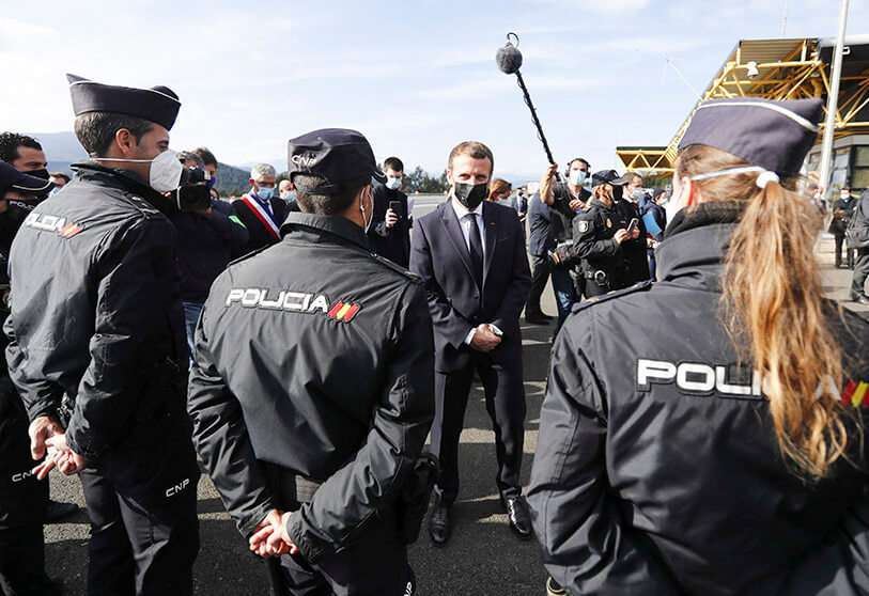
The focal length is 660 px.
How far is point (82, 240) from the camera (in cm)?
175.0
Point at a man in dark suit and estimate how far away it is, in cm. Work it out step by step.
Position in the image: (475, 327)
Edge pixels: (446, 542), (468, 141)
Span in pixels = sqrt((468 - 446)**2 + (542 - 141)**2) = 402 px
Actual span ~ 161.4 cm
Depth = focal length * actual span / span in pixels = 660 * 161.4 / 402 = 265.0 cm
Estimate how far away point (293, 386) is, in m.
1.458
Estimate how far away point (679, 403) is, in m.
1.160
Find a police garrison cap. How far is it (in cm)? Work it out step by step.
Position in the image: (758, 130)
Edge pixels: (688, 126), (817, 135)
Span in pixels = sqrt((817 - 688)**2 + (135 - 126)**2) = 129 px
Actual span ~ 23.7 cm
Depth = focal length * actual span / span in pixels = 660 * 23.7 / 129 = 121.3 cm
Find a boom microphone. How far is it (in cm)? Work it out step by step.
Position in the image: (513, 67)
Edge pixels: (507, 34), (558, 179)
Span in pixels = sqrt((558 - 507)**2 + (179 - 34)**2) = 154 px
Actual span ~ 71.9 cm
Depth = focal length * actual span / span in pixels = 660 * 71.9 / 154 = 308.1 cm
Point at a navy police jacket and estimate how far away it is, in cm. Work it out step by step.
Position in the image: (313, 382)
Edge pixels: (307, 559), (320, 216)
Span in pixels = sqrt((320 - 307)**2 + (559 - 216)**2) = 343 px
Actual span ~ 77.4 cm
Depth = focal length * actual span / span in pixels = 660 * 77.4 / 343 = 148.9 cm
